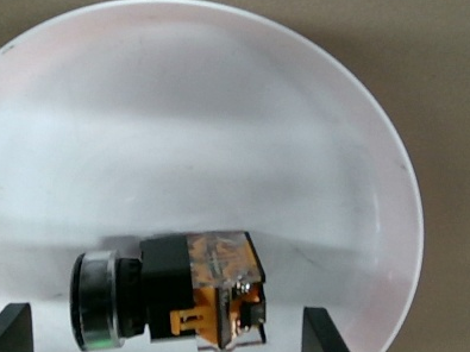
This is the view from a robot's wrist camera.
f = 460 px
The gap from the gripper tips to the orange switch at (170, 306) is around 0.012 metres.
